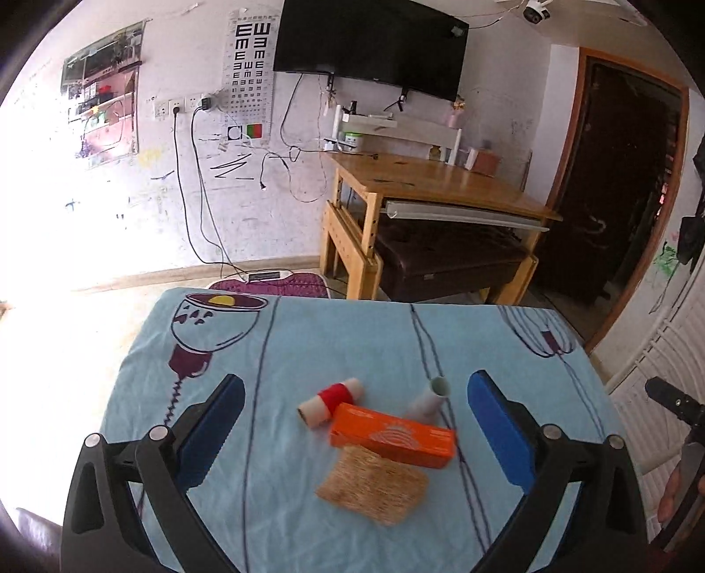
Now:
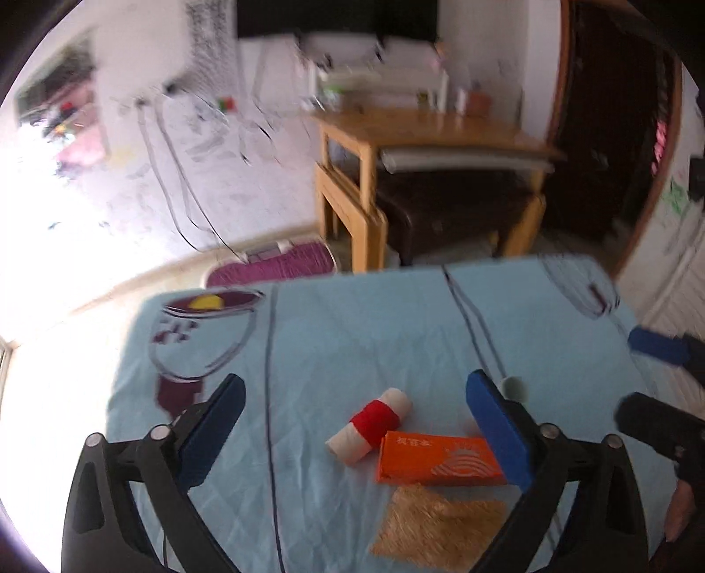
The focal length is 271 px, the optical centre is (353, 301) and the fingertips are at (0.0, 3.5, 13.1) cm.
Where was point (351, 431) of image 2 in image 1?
[317, 401]
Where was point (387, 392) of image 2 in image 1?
[348, 380]
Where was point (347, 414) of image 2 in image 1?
[316, 390]
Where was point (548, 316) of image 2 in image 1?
[496, 350]
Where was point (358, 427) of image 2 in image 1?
[323, 398]
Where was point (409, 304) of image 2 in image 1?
[377, 325]
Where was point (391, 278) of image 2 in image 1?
[368, 305]
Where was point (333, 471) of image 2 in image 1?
[298, 431]
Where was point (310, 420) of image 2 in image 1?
[288, 393]
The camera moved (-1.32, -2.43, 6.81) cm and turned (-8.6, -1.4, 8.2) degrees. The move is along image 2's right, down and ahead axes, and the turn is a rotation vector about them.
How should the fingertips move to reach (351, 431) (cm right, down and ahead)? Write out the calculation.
Match in image 1: (317, 401)
Lens distortion: small
Without the rotation = (317, 401) rotated by (8.6, 1.4, -8.2) degrees = (336, 360)
Shift in y = 360 - 431 = -71 px
Pixels from centre = 360 - 301 = 59 px
Depth = (focal length * move down - pixels from centre * move ahead) / shift = (271 * (-2.43) - 59 * 6.81) / (-71) = (-658.53 - 401.79) / (-71) = -1060.32 / (-71) = 14.9 cm
Right of the camera: about -0.1 cm
Down from the camera: about 7.8 cm
From the fingertips = (right, down, depth) - fingertips = (-0.1, 7.8, 14.9) - (0.0, 3.5, 13.1) = (-0.1, 4.3, 1.8) cm
Between the fingers? no
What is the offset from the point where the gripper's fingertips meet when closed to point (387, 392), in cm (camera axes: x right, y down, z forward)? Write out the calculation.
Match in image 1: (348, 380)
Lens distortion: small
Without the rotation = (348, 380) rotated by (8.6, 1.4, -8.2) degrees = (363, 337)
Shift in y = 337 - 392 = -55 px
Pixels from centre = 337 - 301 = 36 px
Depth = (focal length * move down - pixels from centre * move ahead) / shift = (271 * (-2.43) - 36 * 6.81) / (-55) = (-658.53 - 245.16) / (-55) = -903.69 / (-55) = 16.4 cm
Right of the camera: about 2.1 cm
Down from the camera: about 5.8 cm
From the fingertips = (right, down, depth) - fingertips = (2.1, 5.8, 16.4) - (0.0, 3.5, 13.1) = (2.1, 2.3, 3.3) cm
Between the fingers? no
